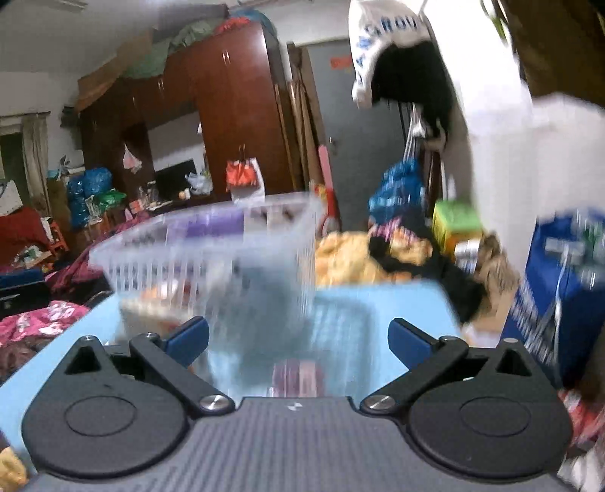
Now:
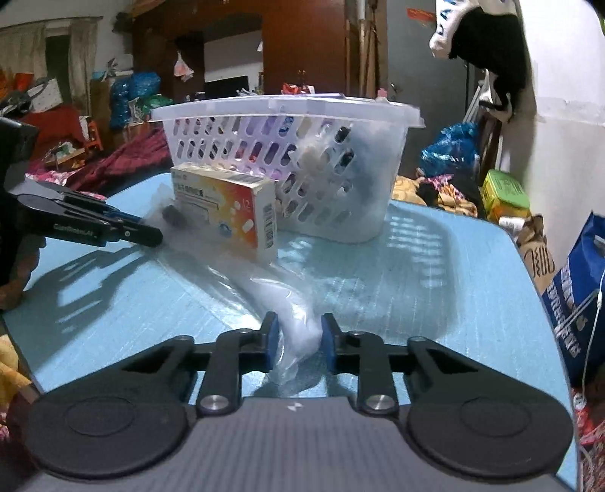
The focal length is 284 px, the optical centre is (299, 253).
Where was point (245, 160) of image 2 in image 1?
[170, 292]
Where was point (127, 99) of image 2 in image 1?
[83, 197]
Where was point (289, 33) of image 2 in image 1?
[223, 109]
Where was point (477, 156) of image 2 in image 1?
[423, 189]
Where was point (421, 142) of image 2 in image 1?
[370, 188]
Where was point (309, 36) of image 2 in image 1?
[243, 110]
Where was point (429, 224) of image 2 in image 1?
[353, 306]
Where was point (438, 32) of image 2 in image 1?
[357, 81]
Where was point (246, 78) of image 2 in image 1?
[192, 161]
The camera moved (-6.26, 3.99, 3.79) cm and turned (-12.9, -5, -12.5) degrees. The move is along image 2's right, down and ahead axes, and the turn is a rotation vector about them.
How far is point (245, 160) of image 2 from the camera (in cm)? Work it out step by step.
Match in image 1: (170, 292)
Lens distortion: too large to triangulate
Depth ~ 25.1 cm
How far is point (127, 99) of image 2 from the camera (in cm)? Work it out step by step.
Match in image 1: (83, 197)
Lens distortion: too large to triangulate
Depth ~ 244.5 cm
